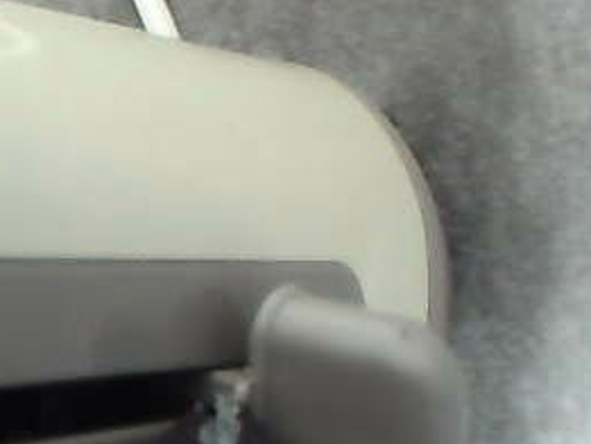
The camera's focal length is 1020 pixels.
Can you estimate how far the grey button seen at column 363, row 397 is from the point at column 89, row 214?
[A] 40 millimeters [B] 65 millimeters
A

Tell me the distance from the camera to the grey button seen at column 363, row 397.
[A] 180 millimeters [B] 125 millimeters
B

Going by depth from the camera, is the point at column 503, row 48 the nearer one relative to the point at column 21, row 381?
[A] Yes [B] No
B

